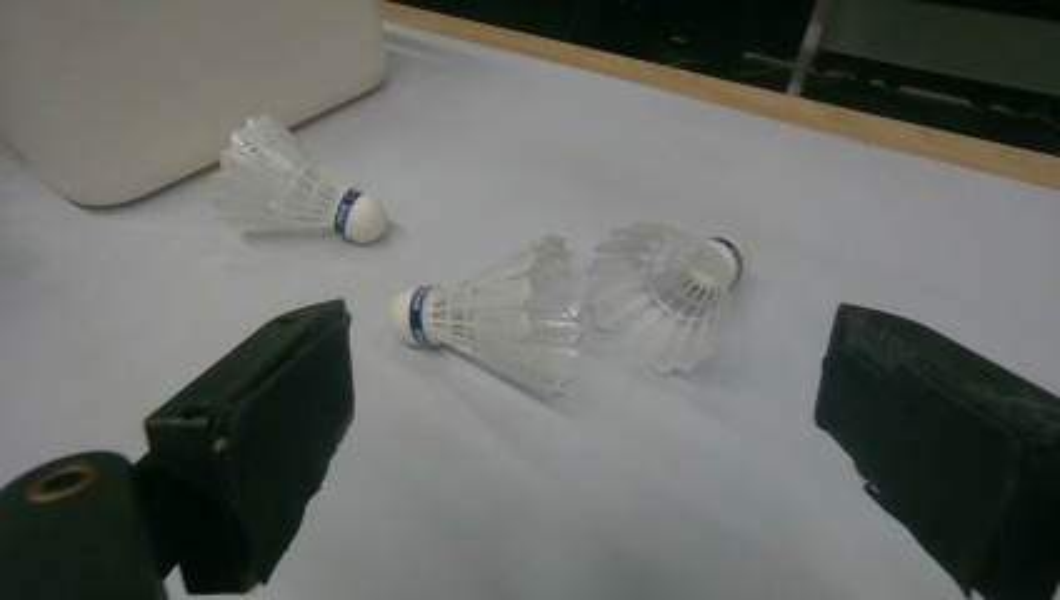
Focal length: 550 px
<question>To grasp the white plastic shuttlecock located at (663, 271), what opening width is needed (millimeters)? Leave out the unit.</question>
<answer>64</answer>
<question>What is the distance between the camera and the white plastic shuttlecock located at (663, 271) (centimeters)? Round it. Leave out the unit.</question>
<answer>26</answer>
